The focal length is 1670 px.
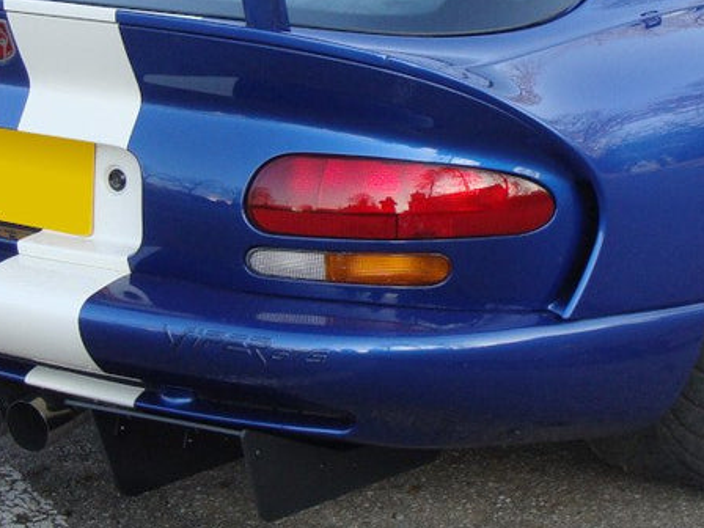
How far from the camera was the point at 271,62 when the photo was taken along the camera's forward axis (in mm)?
2606

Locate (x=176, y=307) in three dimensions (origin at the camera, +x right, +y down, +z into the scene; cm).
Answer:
(-28, 7, 270)

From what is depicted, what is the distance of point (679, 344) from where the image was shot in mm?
2913

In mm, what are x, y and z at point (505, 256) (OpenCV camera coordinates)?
(243, -11, 2654)

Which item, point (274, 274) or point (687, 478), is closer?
point (274, 274)

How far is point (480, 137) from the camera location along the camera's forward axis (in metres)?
2.62

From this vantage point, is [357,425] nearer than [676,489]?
Yes

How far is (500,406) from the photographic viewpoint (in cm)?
273

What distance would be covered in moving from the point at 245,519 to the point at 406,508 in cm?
32

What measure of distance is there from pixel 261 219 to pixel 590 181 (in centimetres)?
53

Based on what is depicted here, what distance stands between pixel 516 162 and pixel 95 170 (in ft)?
2.33

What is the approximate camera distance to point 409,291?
2657 millimetres

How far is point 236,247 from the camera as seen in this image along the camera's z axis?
2.68 metres

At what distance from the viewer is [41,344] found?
2.78m

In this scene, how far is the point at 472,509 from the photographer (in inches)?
131

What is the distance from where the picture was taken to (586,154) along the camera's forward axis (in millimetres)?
2672

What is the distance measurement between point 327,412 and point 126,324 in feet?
1.15

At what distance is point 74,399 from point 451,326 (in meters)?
0.66

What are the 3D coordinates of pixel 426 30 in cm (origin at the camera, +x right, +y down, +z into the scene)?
(13, -40, 282)

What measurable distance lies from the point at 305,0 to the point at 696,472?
1.17 meters
